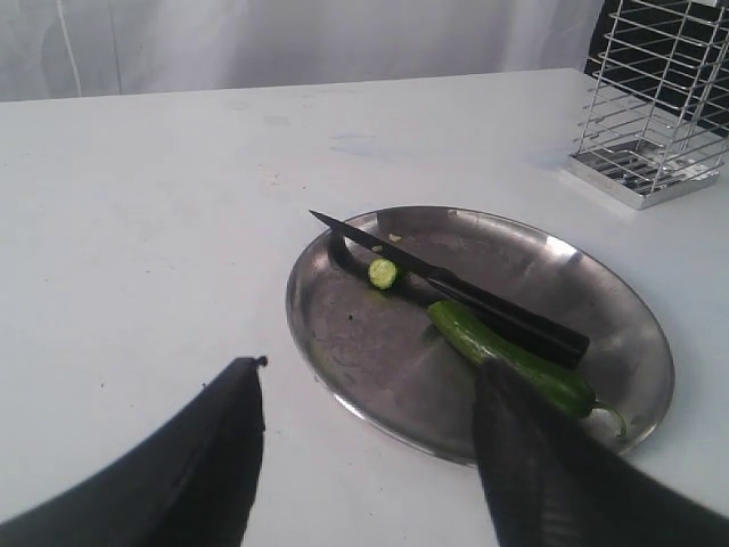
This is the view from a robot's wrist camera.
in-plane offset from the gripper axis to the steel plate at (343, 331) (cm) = 1.4 left / 10.0 down
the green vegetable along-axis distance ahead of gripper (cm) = 18.1
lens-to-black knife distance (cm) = 37.2
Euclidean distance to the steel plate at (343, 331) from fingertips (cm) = 23.4
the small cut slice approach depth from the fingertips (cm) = 26.1
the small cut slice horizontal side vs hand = right
